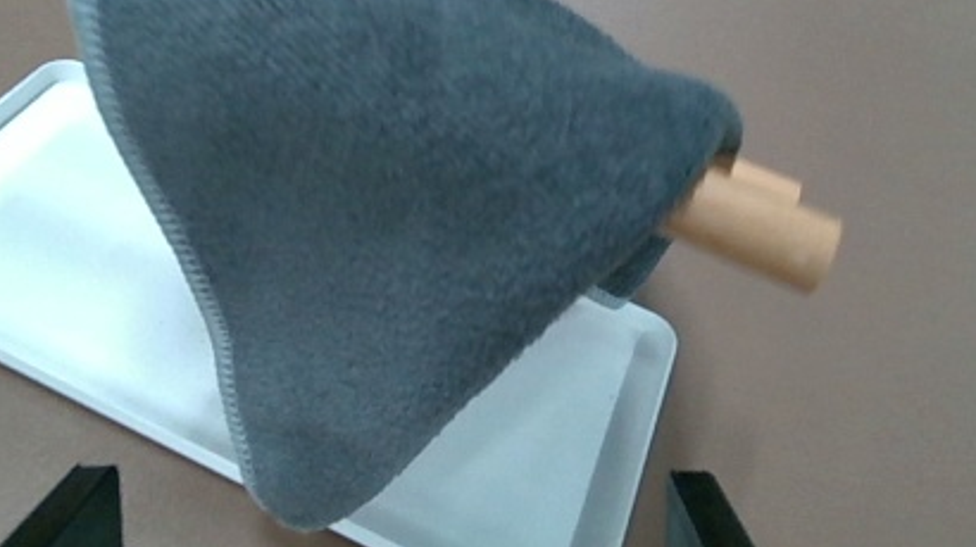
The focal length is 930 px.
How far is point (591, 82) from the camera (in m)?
0.170
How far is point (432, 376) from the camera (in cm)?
18.2
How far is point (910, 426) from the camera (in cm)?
29.6
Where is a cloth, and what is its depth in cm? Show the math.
Position in the image: (391, 160)
Edge pixels: (159, 223), (616, 45)
Span in pixels = √((616 − 159)² + (223 − 45)²) = 490 px
Actual span ≈ 9.9 cm
Depth = focal length × actual span / span in pixels = 930 × 9.9 / 490 = 18.8 cm
